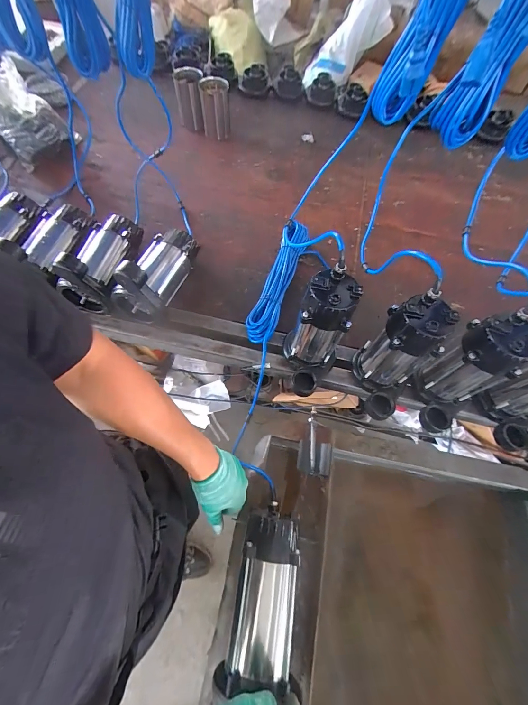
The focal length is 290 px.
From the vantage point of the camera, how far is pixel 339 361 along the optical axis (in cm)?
71.0

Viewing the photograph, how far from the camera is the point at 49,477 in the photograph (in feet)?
0.616

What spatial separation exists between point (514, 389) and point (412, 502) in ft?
1.156

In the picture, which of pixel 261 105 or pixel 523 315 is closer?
pixel 523 315

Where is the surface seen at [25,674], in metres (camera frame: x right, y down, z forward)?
(-0.145, 0.195, 0.177)

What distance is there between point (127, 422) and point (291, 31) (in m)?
2.576

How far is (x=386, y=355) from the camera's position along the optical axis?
567 millimetres

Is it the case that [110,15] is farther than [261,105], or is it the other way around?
[261,105]

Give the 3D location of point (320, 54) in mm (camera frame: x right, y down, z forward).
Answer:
(352, -1853, 1820)

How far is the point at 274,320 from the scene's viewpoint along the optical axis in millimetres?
676

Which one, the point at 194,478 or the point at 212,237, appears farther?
the point at 212,237

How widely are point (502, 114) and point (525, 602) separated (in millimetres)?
1370

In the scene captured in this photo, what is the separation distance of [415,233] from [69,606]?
98.9 cm

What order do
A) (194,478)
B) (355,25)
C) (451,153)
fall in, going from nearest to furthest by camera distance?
(194,478), (451,153), (355,25)

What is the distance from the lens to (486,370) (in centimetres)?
49.1

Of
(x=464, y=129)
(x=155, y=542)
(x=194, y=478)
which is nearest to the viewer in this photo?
(x=155, y=542)

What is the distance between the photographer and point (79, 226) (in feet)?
2.304

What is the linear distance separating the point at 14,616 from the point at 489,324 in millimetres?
611

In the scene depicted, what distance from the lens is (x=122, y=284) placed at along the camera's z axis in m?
0.581

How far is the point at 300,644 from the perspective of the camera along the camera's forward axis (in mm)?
469

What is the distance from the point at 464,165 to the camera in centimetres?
97.6

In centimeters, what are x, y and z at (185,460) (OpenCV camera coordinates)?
(-11.8, 16.2, 43.8)

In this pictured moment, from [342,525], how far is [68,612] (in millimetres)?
684
